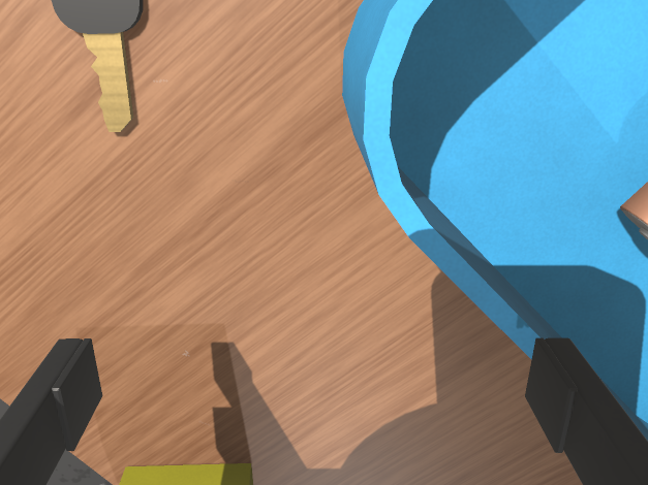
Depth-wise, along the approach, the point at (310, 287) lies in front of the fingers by 52 millimetres.
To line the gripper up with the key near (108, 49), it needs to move 46 millimetres to the left.
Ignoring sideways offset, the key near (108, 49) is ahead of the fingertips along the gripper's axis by 49 millimetres.
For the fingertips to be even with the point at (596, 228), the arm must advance 51 millimetres.
